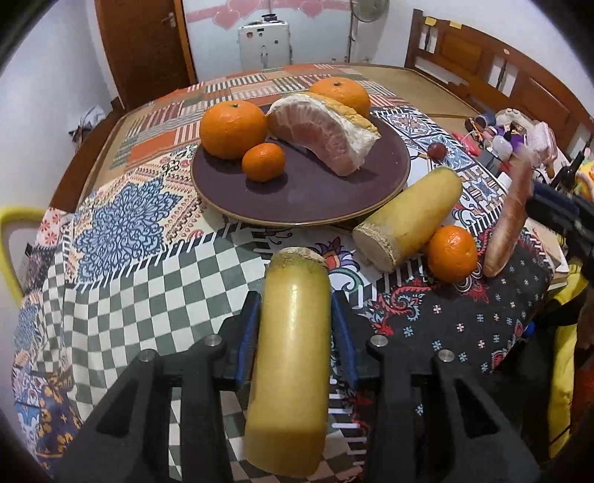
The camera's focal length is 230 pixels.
Q: The pomelo wedge or the small mandarin, which one is longer in real life?
A: The pomelo wedge
Q: Imagine sliding the dark purple plate @ column 315, row 193 to where the small mandarin @ column 264, row 161 is: how far left/right, up/down and forward/back does it go, by the camera's axes? Report lengths in inches.
A: Left 1.5 inches, up 0.9 inches, back 0.5 inches
